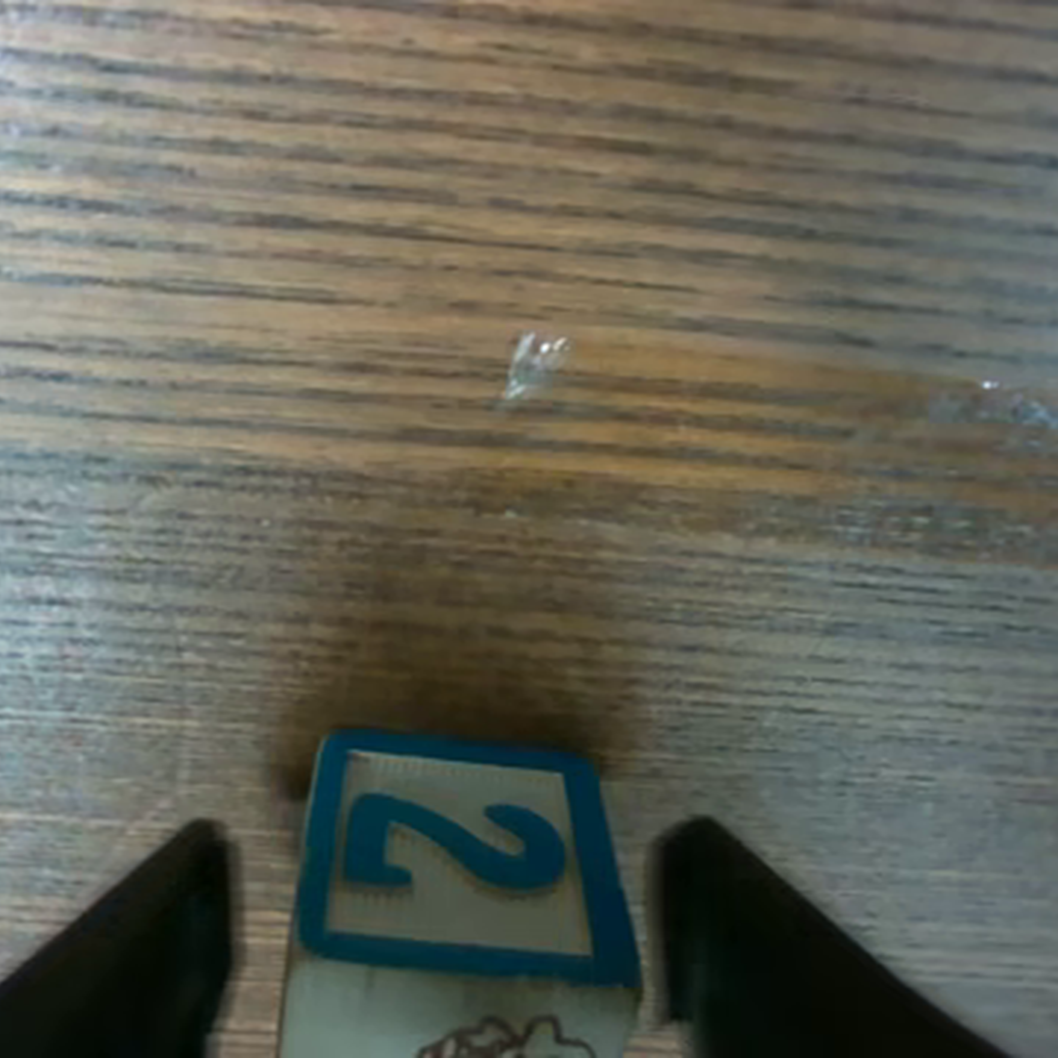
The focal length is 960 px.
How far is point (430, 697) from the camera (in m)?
0.10
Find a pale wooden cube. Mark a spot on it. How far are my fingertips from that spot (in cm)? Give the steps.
Where the fingertips would meet: at (451, 869), depth ~ 9.5 cm
Pale wooden cube: at (462, 950), depth ~ 7.9 cm
Forward = object depth - fingertip depth = 7.9 - 9.5 = -1.6 cm
Right of the fingertips ~ 0.1 cm
Down from the fingertips ~ 0.1 cm
Total distance = sqrt(forward**2 + right**2 + down**2) = sqrt((-1.6)**2 + 0.1**2 + 0.1**2) = 1.6 cm
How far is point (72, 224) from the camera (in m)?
0.08
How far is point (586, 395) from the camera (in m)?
0.09
